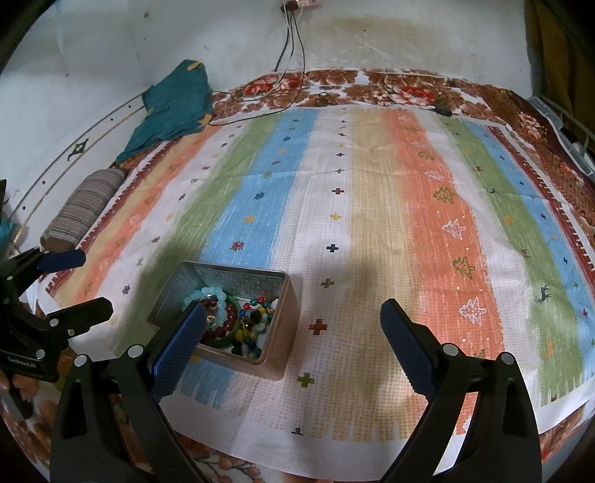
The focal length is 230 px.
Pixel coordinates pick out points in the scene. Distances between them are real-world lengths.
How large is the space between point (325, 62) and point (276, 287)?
1.02 meters

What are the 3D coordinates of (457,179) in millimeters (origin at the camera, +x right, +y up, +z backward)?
(313, 124, -354)

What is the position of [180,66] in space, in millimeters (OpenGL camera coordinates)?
(-612, 929, -817)

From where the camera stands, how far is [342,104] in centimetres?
67.0

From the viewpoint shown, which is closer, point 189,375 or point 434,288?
point 189,375

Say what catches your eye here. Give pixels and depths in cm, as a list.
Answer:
- tin [285,334]: 19.8 cm
- jewelry [253,327]: 24.1 cm

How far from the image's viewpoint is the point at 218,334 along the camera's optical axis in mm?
240

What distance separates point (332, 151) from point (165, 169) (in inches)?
19.12

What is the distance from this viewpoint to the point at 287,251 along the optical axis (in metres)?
0.32

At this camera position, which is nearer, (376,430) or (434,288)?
(376,430)

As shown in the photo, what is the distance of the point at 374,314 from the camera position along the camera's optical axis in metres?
0.23

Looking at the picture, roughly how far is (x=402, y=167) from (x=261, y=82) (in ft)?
2.81

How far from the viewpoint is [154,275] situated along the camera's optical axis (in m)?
0.32

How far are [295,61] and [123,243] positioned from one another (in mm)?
990

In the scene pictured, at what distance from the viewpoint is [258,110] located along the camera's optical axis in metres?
0.75

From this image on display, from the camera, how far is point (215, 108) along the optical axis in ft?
2.77

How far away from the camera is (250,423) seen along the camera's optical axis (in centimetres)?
16.3

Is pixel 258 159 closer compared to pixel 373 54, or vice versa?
pixel 258 159
